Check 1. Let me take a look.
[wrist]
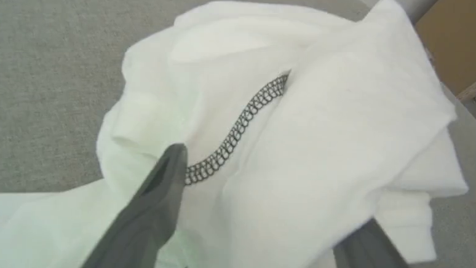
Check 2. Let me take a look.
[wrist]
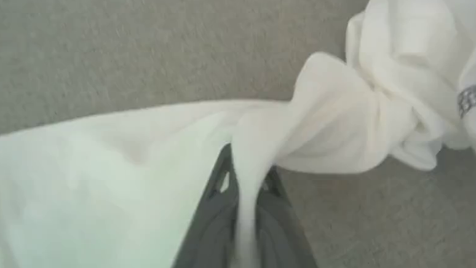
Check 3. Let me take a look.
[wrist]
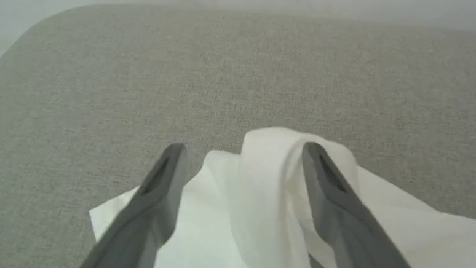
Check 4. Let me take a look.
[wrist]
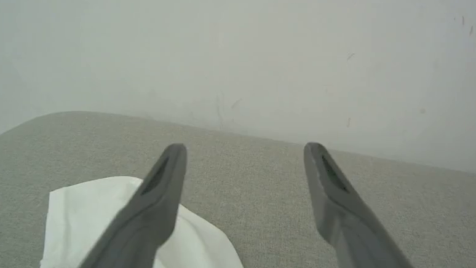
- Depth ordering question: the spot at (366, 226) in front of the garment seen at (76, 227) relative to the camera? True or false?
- true
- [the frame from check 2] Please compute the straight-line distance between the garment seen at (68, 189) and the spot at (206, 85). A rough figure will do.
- 83 mm
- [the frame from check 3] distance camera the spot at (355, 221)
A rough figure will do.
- 73 mm
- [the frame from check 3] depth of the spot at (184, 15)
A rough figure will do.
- 341 mm
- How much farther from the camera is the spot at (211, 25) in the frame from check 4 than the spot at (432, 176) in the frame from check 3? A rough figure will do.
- 347 mm
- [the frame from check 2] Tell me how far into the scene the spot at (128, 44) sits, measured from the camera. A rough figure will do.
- 173 mm
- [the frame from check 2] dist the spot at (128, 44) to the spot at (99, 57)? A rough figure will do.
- 17 mm
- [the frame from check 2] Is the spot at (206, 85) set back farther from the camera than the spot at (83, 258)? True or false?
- true
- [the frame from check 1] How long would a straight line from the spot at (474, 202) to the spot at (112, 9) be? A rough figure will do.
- 385 mm
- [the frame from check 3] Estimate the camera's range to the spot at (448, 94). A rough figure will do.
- 237 mm
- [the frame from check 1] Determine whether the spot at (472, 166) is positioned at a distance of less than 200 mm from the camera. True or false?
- false
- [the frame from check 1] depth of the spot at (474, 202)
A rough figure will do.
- 291 mm
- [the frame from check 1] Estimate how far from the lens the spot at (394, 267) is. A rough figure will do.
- 62 mm
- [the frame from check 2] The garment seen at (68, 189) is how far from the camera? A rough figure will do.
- 147 mm
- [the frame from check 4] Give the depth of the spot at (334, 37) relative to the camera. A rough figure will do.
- 506 mm
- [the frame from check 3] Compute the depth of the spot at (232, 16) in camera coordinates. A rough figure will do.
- 331 mm
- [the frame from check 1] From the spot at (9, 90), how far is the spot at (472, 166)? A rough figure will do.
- 428 mm
